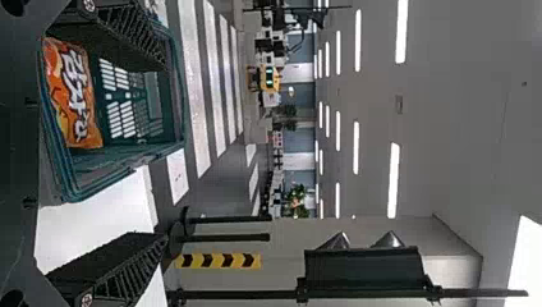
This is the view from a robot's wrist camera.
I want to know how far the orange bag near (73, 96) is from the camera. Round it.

36 centimeters

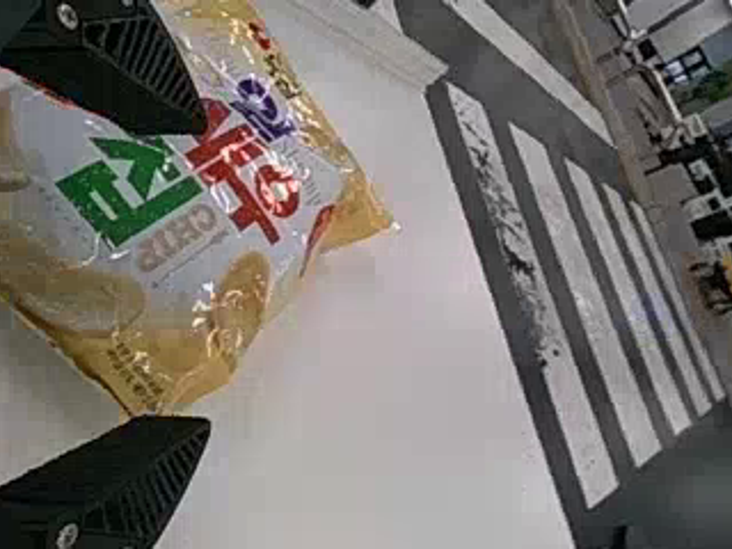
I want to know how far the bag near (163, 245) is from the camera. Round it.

22 centimeters

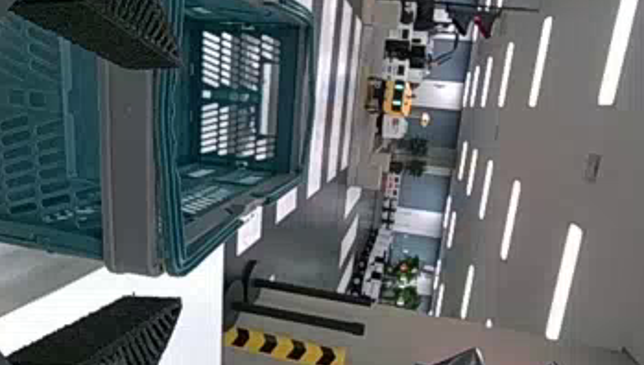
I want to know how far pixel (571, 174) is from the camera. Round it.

413 centimeters

